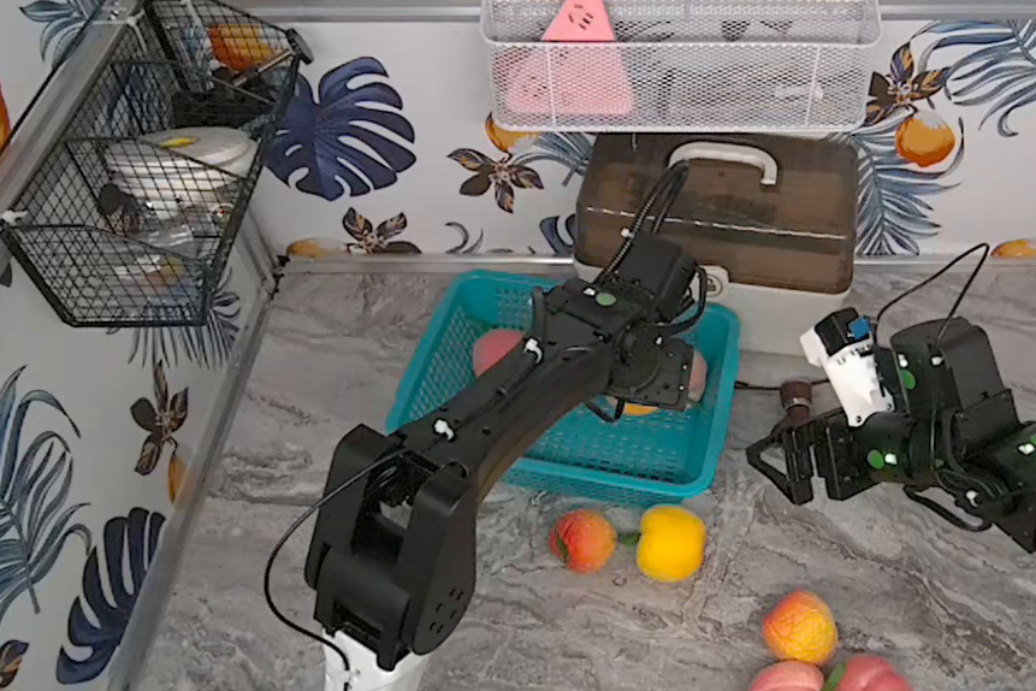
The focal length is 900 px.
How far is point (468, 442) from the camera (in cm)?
56.8
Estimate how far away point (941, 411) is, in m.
0.642
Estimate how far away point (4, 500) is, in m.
0.773
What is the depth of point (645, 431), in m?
1.070
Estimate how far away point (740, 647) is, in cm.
90.5
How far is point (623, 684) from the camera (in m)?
0.883
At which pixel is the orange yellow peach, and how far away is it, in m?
(800, 626), 0.855 m
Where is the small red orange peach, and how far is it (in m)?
(582, 539), 0.917 m
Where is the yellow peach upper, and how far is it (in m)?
(672, 543), 0.914 m
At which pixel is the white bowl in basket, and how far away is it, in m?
(188, 177), 0.816 m
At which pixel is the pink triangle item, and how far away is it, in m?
(576, 70), 0.905 m
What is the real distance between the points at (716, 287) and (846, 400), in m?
0.335
